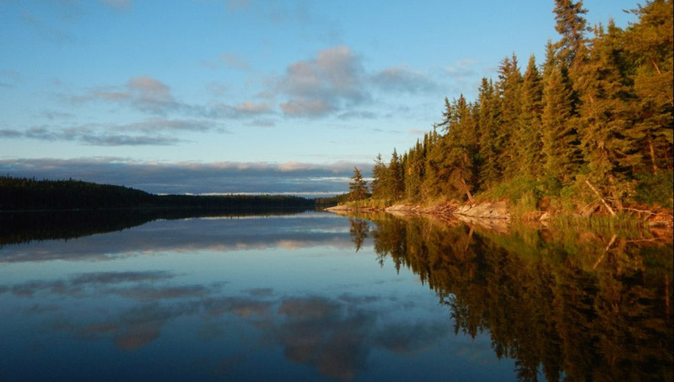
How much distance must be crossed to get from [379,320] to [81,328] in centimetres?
715

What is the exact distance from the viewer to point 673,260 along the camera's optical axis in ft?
52.0

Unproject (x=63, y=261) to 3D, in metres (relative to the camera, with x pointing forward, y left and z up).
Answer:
(19.97, 13.61, -3.51)

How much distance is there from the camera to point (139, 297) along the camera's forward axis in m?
12.4

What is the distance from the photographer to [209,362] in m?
7.40

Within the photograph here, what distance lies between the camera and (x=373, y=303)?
466 inches

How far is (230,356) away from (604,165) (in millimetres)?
34416

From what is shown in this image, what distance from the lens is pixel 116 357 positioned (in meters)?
7.62

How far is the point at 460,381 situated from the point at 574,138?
131 feet

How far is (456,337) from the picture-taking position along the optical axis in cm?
874

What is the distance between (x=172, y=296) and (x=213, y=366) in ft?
20.1

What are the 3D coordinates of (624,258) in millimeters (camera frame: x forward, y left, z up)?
(17219, -12341, -2879)

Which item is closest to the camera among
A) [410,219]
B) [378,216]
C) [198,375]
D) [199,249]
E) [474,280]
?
[198,375]

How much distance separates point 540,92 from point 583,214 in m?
29.8

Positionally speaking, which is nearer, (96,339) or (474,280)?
(96,339)

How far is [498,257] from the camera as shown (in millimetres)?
18922

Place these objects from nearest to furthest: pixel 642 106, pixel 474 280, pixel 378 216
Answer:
pixel 474 280 → pixel 642 106 → pixel 378 216

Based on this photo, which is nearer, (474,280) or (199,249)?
(474,280)

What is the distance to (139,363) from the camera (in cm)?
735

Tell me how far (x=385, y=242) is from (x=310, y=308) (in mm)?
17189

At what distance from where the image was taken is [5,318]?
10180mm

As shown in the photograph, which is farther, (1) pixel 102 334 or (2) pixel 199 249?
(2) pixel 199 249

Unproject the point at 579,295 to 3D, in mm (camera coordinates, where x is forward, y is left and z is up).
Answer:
(11531, -6985, -2994)
